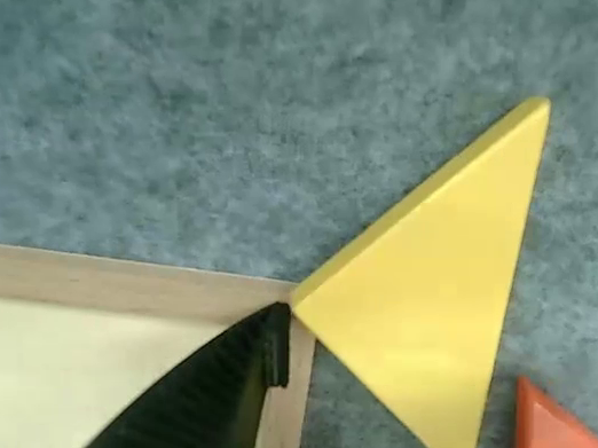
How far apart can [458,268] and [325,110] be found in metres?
0.045

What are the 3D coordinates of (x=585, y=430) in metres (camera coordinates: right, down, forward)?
(0.071, 0.051, 0.125)

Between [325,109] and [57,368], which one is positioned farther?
[57,368]

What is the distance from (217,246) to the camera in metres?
0.125

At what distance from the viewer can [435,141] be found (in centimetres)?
11.3

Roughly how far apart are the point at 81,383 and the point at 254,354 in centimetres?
5.8

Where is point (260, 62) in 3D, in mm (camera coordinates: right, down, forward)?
(-8, -35, 111)

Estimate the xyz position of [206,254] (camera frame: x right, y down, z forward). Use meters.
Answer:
(-0.022, 0.007, 0.126)

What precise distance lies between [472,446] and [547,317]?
38 millimetres

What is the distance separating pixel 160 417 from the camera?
3.45 inches

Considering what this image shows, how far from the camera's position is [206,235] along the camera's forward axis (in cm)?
12.4

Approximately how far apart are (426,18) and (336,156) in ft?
0.112

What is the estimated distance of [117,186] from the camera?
12.2 centimetres

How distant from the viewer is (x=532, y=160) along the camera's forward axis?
0.348 feet

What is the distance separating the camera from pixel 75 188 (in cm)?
12.4

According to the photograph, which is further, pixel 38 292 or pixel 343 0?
pixel 38 292

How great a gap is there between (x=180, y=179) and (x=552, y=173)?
84mm

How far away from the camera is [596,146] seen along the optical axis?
0.361 feet

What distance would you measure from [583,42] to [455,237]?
48mm

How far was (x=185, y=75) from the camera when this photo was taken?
4.46 inches
